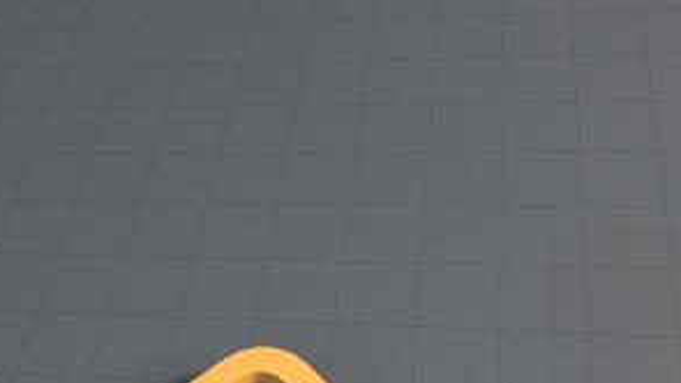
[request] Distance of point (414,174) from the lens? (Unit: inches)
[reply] Approximately 13.0 in
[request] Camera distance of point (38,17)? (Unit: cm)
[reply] Approximately 40.8 cm
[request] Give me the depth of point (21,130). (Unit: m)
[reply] Approximately 0.363 m
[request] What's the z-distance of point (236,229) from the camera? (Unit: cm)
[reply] Approximately 32.2 cm
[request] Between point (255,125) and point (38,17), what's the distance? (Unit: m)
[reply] Approximately 0.116 m
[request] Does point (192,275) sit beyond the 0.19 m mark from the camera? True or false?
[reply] True
